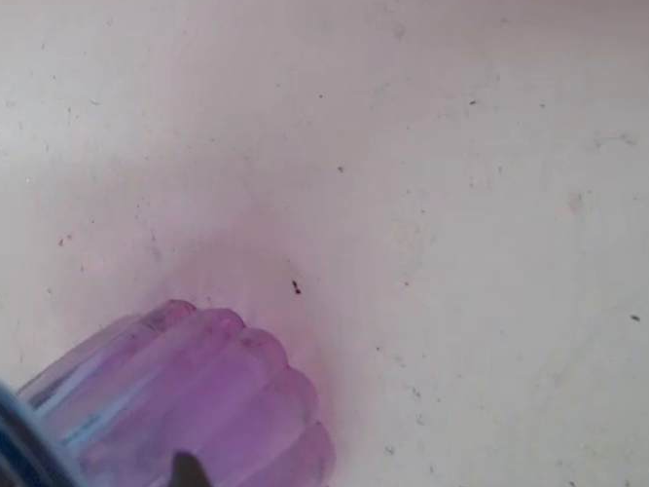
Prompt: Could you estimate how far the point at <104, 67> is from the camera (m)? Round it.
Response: 0.31 m

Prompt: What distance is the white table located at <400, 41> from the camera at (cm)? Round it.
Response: 30 cm

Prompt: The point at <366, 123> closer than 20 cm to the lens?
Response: Nope

